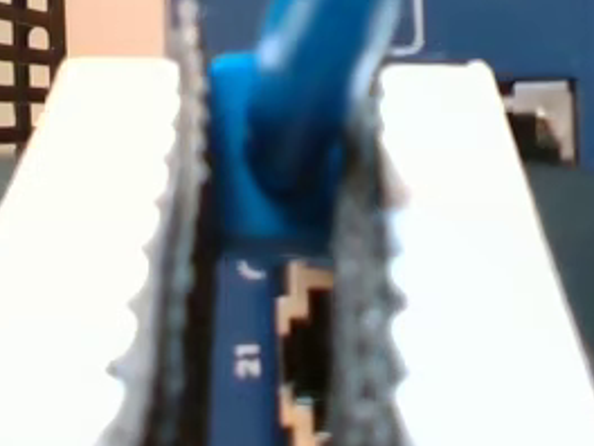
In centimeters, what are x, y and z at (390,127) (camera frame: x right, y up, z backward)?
(0.7, 0.7, -9.8)

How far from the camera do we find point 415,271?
0.269ft

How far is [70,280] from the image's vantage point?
0.081 m

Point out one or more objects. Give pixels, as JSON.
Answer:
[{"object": "ports", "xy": [320, 350]}]

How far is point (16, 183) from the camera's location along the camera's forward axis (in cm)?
9.1

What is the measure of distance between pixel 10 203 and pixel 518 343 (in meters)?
0.034

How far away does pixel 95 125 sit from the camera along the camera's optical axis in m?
0.099

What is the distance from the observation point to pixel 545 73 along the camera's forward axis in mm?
120

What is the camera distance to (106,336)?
7.7 cm

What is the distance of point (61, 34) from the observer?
0.582 meters

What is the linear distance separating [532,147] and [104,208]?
0.047 m

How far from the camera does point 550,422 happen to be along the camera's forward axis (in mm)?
70

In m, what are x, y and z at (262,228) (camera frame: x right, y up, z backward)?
(-0.003, 0.000, -0.110)
